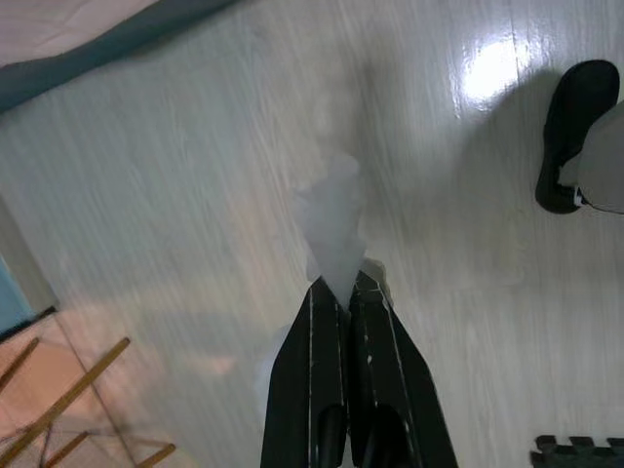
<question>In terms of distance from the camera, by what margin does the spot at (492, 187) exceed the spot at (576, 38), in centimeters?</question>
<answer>9.9</answer>
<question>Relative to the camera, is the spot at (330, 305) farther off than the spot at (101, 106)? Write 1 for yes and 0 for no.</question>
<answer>0</answer>
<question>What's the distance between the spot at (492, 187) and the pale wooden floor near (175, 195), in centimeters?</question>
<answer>52.8</answer>
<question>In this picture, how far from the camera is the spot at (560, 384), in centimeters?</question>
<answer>65.1</answer>
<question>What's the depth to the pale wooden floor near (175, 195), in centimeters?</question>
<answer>71.4</answer>
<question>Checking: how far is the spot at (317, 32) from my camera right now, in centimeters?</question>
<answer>54.8</answer>
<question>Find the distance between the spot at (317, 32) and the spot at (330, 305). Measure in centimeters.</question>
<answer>54.8</answer>
